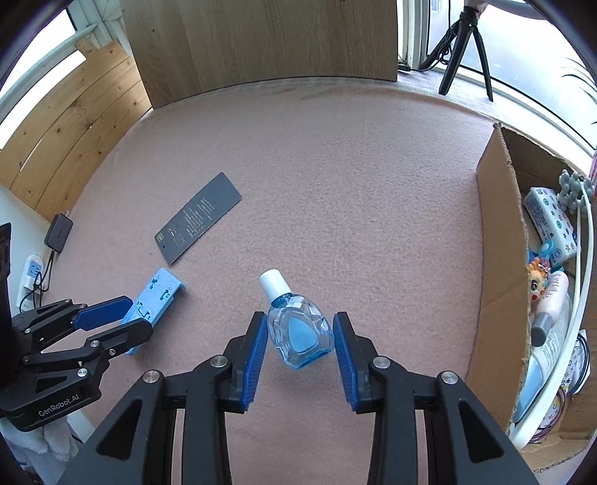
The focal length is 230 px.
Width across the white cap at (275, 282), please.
~0.013 meters.
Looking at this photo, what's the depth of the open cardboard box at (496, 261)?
~0.115 meters.
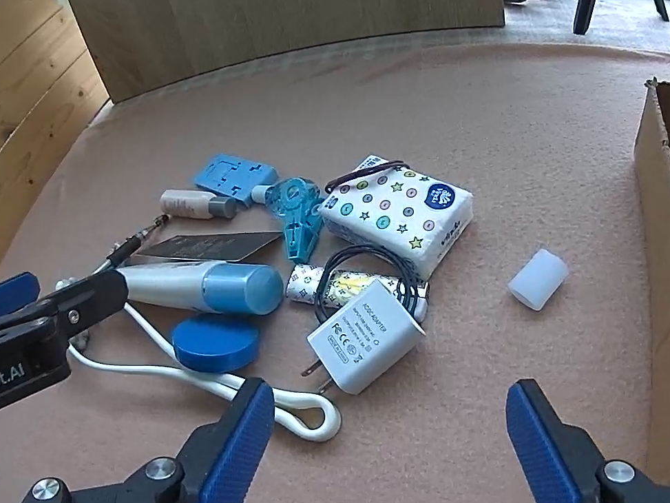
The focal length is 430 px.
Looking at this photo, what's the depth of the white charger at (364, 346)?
~0.197 meters.
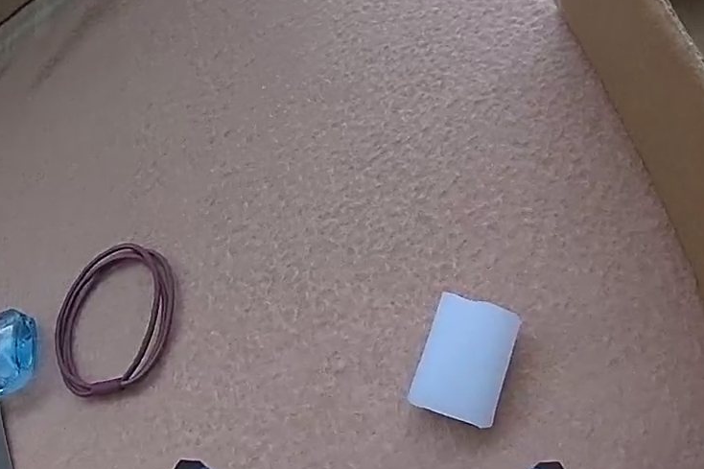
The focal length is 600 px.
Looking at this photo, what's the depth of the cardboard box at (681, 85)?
~0.101 meters.
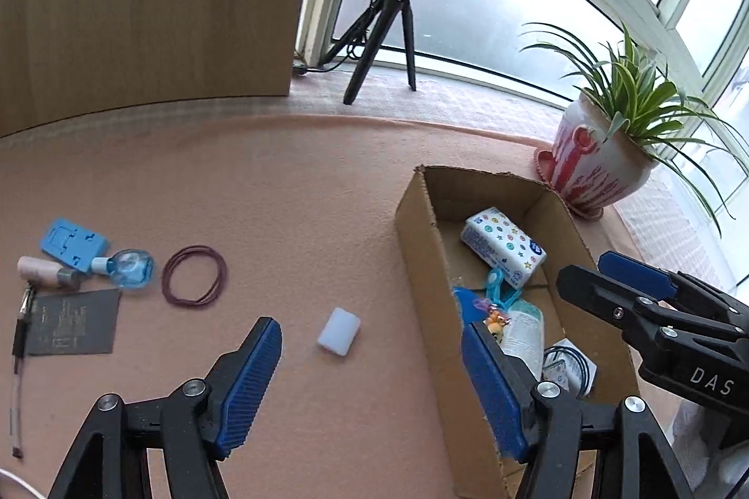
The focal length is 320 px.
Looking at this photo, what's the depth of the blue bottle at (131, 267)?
~0.189 meters.
